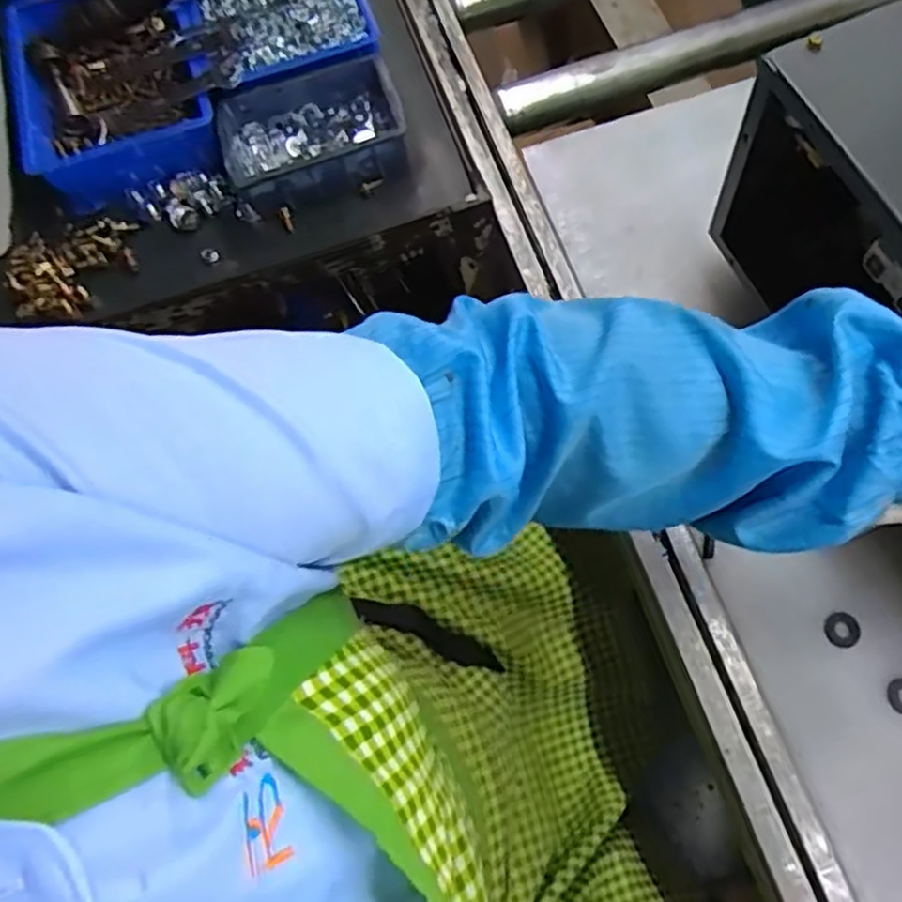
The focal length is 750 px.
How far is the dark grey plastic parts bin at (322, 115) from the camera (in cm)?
62.7
